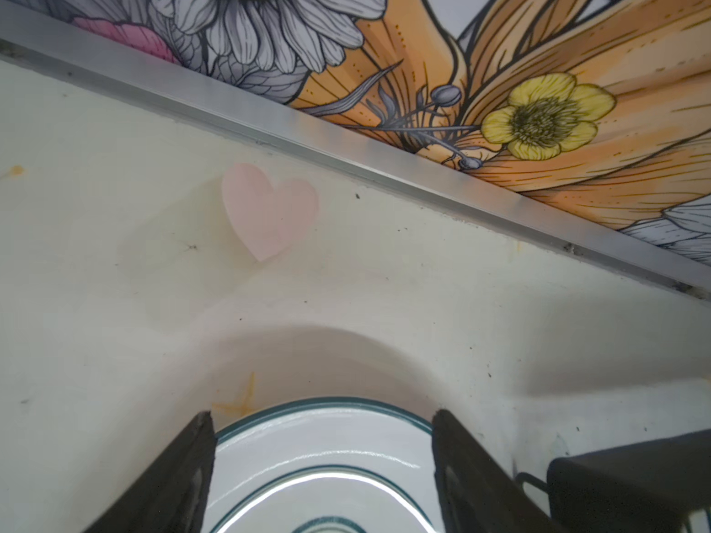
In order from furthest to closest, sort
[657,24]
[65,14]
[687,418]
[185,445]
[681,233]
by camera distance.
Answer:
[681,233] > [687,418] > [65,14] > [657,24] > [185,445]

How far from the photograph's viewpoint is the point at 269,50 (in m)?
0.16

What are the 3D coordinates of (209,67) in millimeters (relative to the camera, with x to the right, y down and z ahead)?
(-91, -115, 178)

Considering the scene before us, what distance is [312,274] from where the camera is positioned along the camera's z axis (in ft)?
0.54

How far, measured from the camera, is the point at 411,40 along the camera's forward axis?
144 millimetres

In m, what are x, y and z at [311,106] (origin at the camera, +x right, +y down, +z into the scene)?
(-0.030, -0.097, 0.195)

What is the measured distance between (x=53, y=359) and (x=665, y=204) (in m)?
0.36

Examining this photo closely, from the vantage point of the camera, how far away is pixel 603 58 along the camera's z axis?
0.14 meters

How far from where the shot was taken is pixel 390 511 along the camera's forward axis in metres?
0.16

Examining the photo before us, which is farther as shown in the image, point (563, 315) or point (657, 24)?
point (563, 315)

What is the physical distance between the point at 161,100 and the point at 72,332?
0.12 m

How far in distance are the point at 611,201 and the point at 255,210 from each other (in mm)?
246

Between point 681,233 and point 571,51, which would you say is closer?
point 571,51

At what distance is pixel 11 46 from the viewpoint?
0.451 ft

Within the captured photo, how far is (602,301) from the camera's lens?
0.23m

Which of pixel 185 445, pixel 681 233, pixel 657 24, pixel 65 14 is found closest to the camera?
pixel 185 445

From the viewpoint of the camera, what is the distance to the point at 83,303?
0.421 ft

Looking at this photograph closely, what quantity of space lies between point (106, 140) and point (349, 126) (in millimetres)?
141

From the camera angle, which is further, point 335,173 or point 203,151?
point 335,173

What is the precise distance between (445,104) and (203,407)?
0.19 m

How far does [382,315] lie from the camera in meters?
0.17

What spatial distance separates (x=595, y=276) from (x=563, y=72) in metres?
0.14

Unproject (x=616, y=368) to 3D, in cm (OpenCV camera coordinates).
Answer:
(16.9, 6.2, 22.3)
